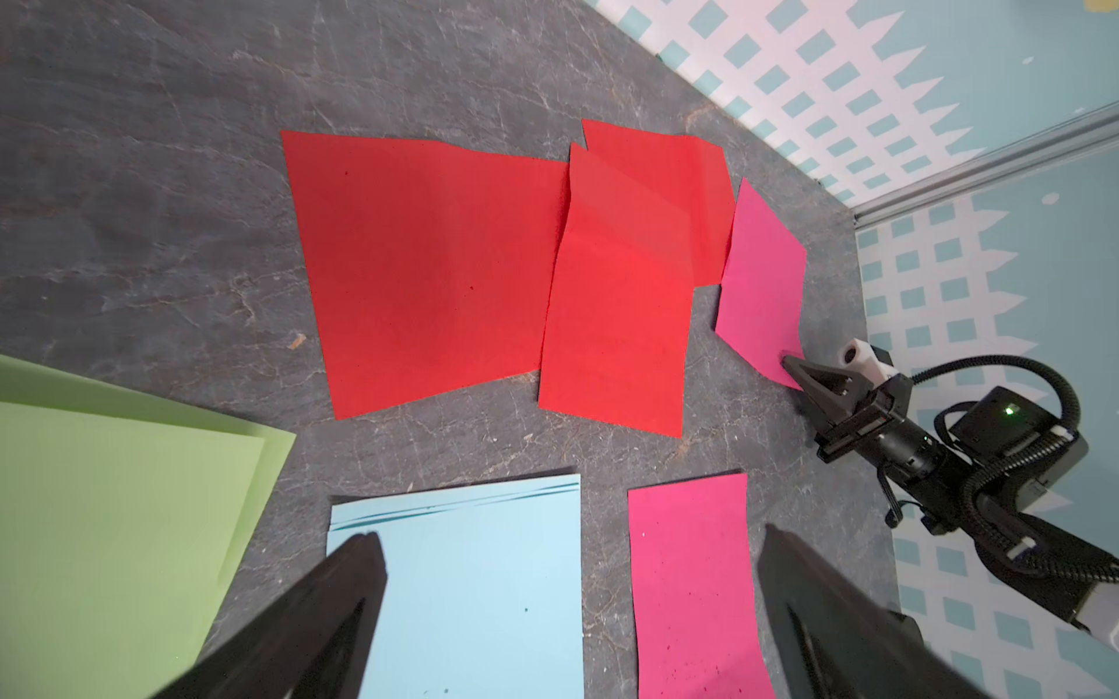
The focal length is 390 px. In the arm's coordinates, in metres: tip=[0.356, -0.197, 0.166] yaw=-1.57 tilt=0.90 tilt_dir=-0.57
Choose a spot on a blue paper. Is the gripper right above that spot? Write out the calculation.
Blue paper: at (479, 624)
Going straight down, the gripper lands at: (413, 497)
Error right in the image ~ 0.043 m
Error up in the image ~ -0.067 m
Image right, in the arm's axes = (cos(yaw), sin(yaw)) = (cos(-1.57), sin(-1.57)) = (0.001, -1.000)
Image up, in the arm's axes = (-sin(yaw), cos(yaw)) = (1.000, 0.001)
Move = error right * image right + error up * image up = 0.043 * (0.001, -1.000) + (-0.067) * (1.000, 0.001) = (-0.067, -0.043) m
Target = tip + move = (0.356, -0.197) + (-0.067, -0.043) = (0.289, -0.240) m
Length of the move = sqrt((-0.067)**2 + (-0.043)**2) = 0.080 m
Lined up (within 0.02 m)? 0.080 >= 0.02, so no
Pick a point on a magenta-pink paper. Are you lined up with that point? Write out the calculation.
Magenta-pink paper: at (763, 275)
Going straight down, the gripper lands at: (413, 497)
Error right in the image ~ 0.371 m
Error up in the image ~ 0.207 m
Image right, in the arm's axes = (cos(yaw), sin(yaw)) = (cos(-1.57), sin(-1.57)) = (0.001, -1.000)
Image up, in the arm's axes = (-sin(yaw), cos(yaw)) = (1.000, 0.001)
Move = error right * image right + error up * image up = 0.371 * (0.001, -1.000) + 0.207 * (1.000, 0.001) = (0.207, -0.371) m
Target = tip + move = (0.356, -0.197) + (0.207, -0.371) = (0.563, -0.568) m
Length of the move = sqrt(0.207**2 + (-0.371)**2) = 0.425 m
Lined up (within 0.02 m)? 0.425 >= 0.02, so no
